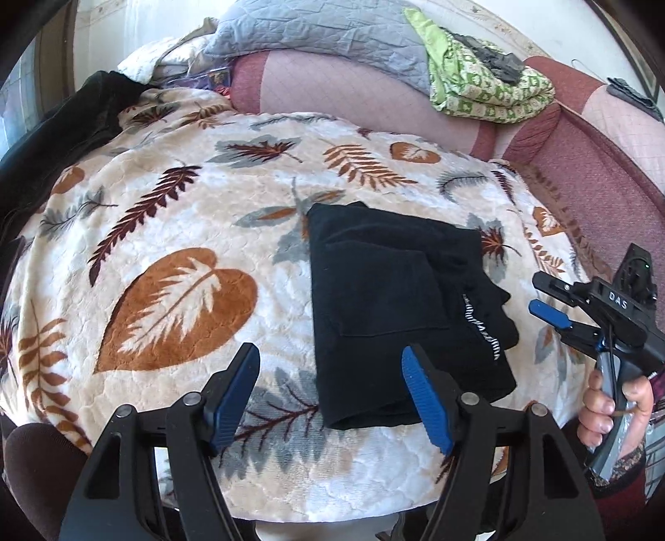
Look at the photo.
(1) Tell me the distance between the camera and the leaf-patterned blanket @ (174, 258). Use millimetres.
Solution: The camera is 213 mm from the leaf-patterned blanket @ (174, 258).
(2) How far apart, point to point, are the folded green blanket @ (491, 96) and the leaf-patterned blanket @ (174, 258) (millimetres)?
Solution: Around 738 mm, point to point.
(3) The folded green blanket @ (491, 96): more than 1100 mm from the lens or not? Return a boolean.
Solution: False
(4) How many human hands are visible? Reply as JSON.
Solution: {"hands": 1}
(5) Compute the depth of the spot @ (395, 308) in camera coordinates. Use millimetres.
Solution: Maybe 174 mm.
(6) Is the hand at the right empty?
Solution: No, it's holding a gripper.
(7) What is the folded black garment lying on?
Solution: A leaf-patterned blanket
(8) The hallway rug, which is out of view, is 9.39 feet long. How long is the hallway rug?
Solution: The hallway rug is 9.39 feet long.
